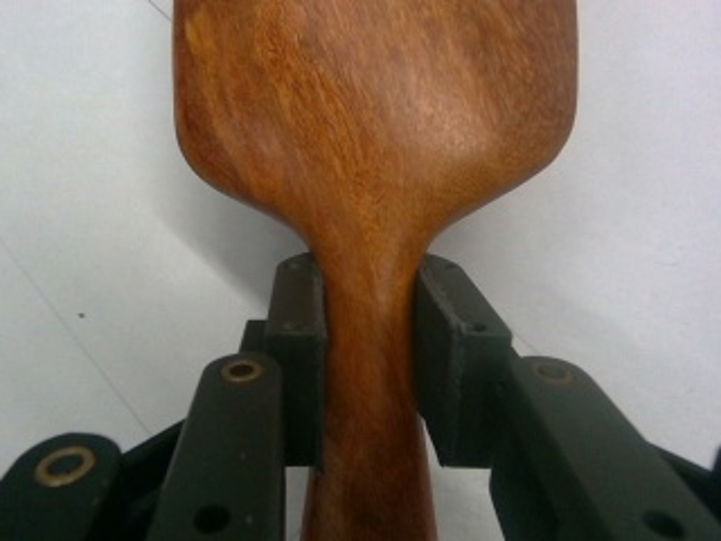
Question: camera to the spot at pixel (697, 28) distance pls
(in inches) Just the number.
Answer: 6.5

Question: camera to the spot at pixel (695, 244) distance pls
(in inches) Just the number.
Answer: 5.7

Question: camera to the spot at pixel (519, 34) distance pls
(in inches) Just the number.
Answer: 3.4

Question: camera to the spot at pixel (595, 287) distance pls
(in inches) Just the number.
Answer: 5.6

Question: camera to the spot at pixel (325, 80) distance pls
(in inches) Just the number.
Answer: 3.2

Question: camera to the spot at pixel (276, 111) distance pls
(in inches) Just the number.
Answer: 3.3

